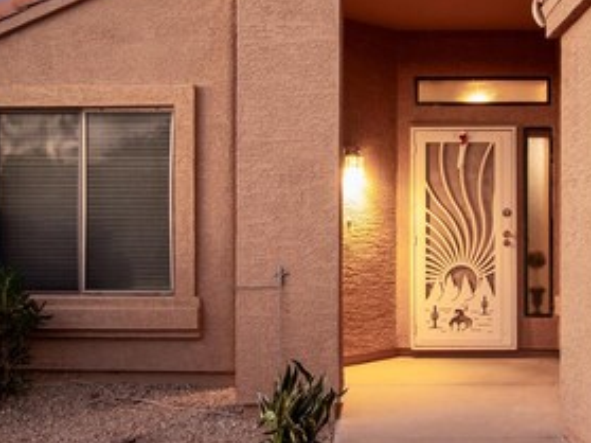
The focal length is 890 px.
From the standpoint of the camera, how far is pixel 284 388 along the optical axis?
15.5 ft

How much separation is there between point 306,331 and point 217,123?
2.21 m

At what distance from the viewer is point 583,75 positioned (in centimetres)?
517

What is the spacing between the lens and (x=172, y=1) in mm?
7975

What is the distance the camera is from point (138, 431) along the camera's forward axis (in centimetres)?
645

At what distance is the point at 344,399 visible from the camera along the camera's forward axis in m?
7.24

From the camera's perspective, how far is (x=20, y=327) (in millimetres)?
7391

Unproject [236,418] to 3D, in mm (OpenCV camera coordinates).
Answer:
(-443, 1494, 6748)

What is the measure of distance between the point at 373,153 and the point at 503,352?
2550 mm

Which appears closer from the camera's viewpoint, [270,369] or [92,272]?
[270,369]

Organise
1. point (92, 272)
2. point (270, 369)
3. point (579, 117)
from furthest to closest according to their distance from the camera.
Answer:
1. point (92, 272)
2. point (270, 369)
3. point (579, 117)

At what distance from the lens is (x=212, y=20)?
7.95 meters

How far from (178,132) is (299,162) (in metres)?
1.56

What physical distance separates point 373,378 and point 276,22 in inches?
136

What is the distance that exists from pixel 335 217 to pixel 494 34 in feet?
12.4

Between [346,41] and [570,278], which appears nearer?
[570,278]

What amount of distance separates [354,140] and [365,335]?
201 cm

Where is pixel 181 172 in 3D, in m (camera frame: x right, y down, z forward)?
(-1.01, -0.43, 7.94)

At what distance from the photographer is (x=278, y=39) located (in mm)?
6852

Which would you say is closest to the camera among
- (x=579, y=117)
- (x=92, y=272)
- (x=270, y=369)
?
(x=579, y=117)

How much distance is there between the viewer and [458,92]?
952 cm

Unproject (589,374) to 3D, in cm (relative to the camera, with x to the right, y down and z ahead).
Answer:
(174, 90, 512)

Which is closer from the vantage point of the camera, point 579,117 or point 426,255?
point 579,117
